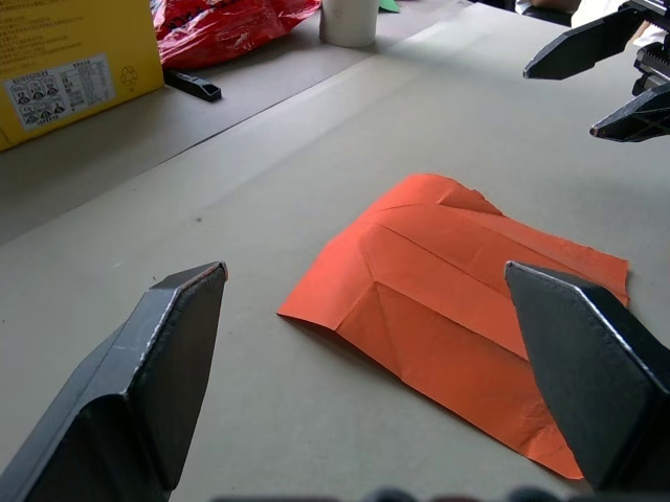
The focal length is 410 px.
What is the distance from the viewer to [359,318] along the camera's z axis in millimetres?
191

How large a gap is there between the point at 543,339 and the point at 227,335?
0.458 ft

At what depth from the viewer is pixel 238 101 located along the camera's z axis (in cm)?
33.5

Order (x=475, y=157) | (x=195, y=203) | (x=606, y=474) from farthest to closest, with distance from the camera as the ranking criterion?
(x=475, y=157)
(x=195, y=203)
(x=606, y=474)

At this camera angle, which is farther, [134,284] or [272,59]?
[272,59]

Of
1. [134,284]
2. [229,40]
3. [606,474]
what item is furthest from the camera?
[229,40]

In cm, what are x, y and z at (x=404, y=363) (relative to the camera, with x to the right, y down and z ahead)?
(3.0, 5.0, 18.1)

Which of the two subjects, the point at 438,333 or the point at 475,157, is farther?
the point at 475,157

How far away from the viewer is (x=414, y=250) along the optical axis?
224mm

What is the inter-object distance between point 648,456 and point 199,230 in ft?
0.700

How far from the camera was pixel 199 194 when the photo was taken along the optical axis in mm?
252

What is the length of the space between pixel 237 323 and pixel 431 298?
9.4 cm

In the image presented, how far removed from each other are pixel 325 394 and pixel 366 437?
0.079 ft

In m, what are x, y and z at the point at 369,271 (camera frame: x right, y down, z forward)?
(0.017, 0.011, 0.210)

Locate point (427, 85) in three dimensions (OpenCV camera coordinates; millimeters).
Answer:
(87, -157, 389)

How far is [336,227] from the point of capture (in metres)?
0.240

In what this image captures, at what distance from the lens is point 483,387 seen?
17.4cm

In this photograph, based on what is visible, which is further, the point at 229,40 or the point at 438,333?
the point at 229,40

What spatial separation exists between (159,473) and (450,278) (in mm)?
171

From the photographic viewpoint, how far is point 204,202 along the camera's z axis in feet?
0.809

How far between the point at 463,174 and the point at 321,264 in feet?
0.442

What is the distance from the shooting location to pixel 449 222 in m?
0.242

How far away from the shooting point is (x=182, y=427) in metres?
0.074
